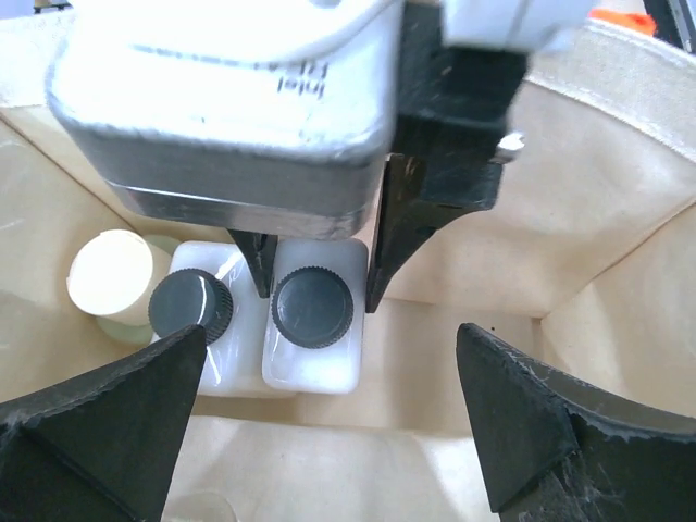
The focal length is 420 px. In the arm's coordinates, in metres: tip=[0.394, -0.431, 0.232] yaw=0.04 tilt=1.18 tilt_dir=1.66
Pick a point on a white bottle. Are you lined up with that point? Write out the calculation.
White bottle: pixel (312, 348)
Going straight down, the gripper lands at: (330, 335)
Gap right in the image: about -0.013 m
Gap up in the image: about 0.001 m
Image right, in the arm's axes = (cos(yaw), sin(yaw)) = (cos(0.04), sin(0.04)) = (0.999, 0.040)
Image up, in the arm's axes = (-sin(yaw), cos(yaw)) = (-0.040, 0.999)
Move = gap right * image right + gap up * image up = -0.013 * (0.999, 0.040) + 0.001 * (-0.040, 0.999) = (-0.013, 0.000) m
Target = tip + move = (0.394, -0.431) + (-0.013, 0.000) = (0.381, -0.431) m
Length of the move = sqrt((-0.013)^2 + 0.000^2) = 0.013 m
Lined up (within 0.02 m)? 0.013 < 0.02, so yes
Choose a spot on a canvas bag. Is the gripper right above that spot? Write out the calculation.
Canvas bag: pixel (576, 266)
Going straight down, the gripper lands at: (330, 335)
Gap right in the image: about 0.133 m
Gap up in the image: about 0.058 m
Image right, in the arm's axes = (cos(yaw), sin(yaw)) = (cos(0.04), sin(0.04)) = (0.999, 0.040)
Image up, in the arm's axes = (-sin(yaw), cos(yaw)) = (-0.040, 0.999)
Move = gap right * image right + gap up * image up = 0.133 * (0.999, 0.040) + 0.058 * (-0.040, 0.999) = (0.131, 0.063) m
Target = tip + move = (0.394, -0.431) + (0.131, 0.063) = (0.525, -0.368) m
Length of the move = sqrt(0.131^2 + 0.063^2) = 0.145 m
Lined up (within 0.02 m)? 0.145 >= 0.02, so no
